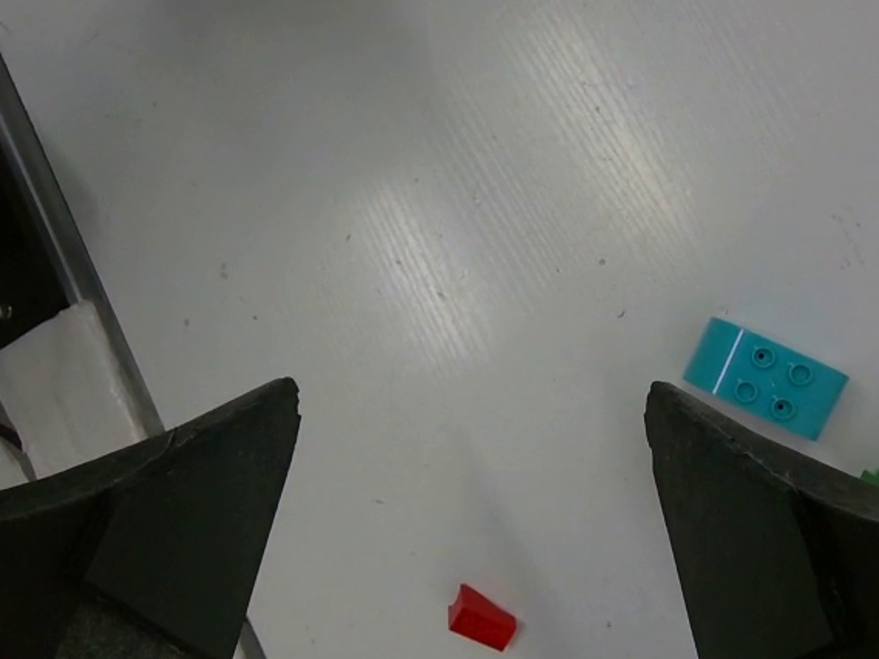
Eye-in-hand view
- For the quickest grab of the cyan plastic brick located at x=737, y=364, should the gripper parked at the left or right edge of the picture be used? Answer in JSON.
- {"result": "right"}
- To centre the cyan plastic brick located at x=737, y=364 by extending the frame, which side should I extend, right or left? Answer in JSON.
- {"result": "right"}
